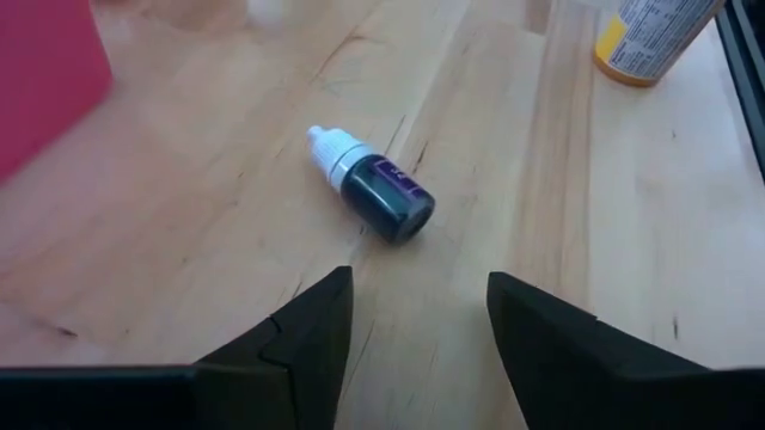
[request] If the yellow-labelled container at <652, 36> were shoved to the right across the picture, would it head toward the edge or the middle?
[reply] the edge
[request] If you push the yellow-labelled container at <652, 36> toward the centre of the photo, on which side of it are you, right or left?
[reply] right
